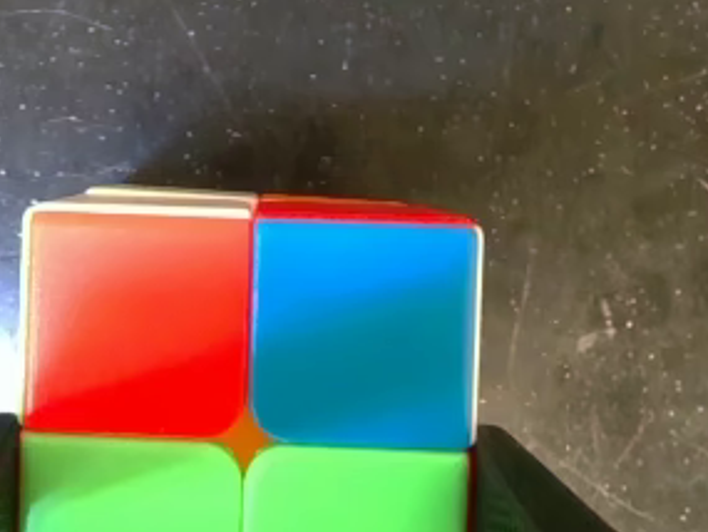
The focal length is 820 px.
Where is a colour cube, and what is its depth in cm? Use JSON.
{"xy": [252, 326], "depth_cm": 8.5}
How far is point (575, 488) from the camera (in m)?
0.139
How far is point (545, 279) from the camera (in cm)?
13.8
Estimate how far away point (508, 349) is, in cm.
13.9
